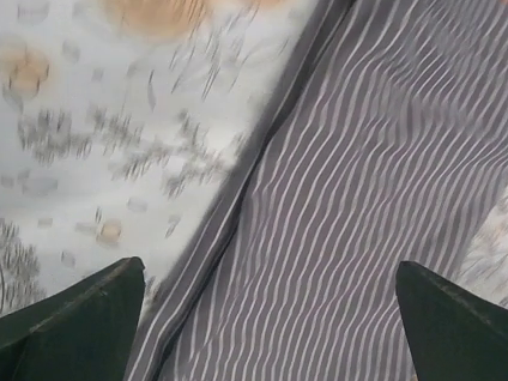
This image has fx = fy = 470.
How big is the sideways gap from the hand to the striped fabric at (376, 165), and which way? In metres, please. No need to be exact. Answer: right 0.05 metres
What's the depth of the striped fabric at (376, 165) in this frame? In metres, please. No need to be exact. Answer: approximately 0.23 metres
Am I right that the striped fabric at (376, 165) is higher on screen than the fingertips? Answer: yes
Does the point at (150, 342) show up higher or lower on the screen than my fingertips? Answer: lower
